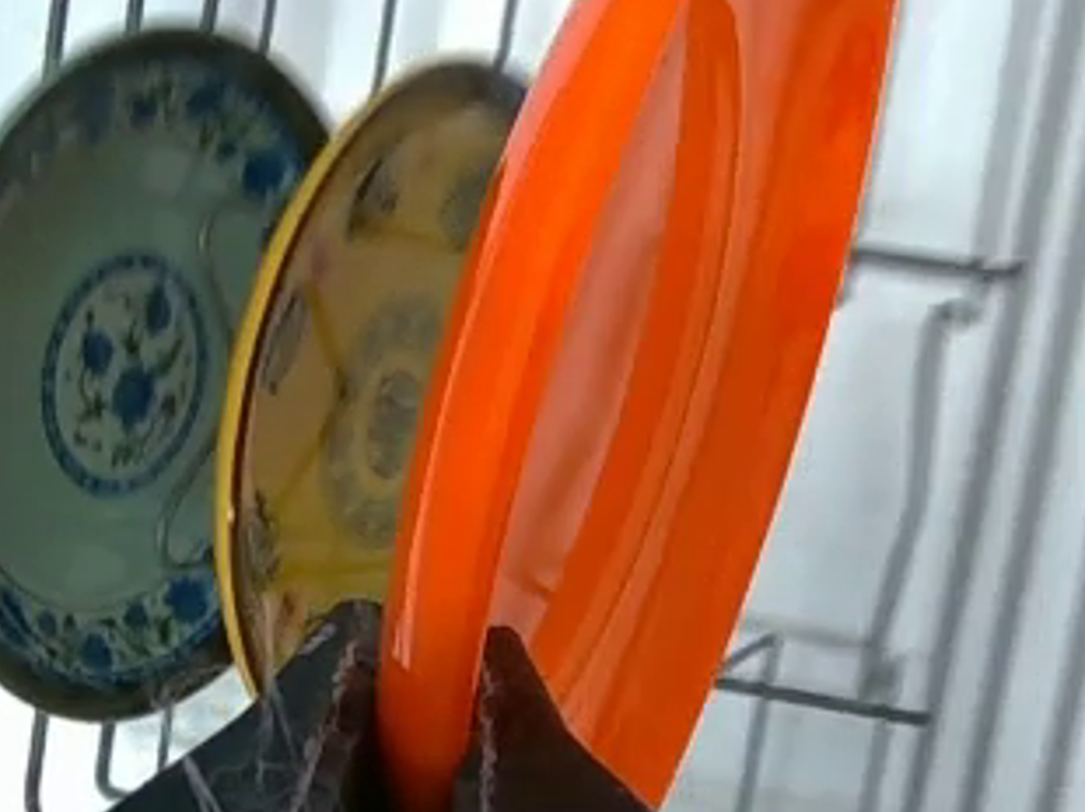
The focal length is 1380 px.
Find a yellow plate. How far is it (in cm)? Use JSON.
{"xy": [344, 323], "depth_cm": 26.8}
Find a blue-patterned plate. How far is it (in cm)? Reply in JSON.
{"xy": [85, 285], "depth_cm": 29.6}
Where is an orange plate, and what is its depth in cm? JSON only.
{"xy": [638, 320], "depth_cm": 18.7}
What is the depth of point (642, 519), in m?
0.20
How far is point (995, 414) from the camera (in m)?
0.35
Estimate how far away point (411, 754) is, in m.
0.11
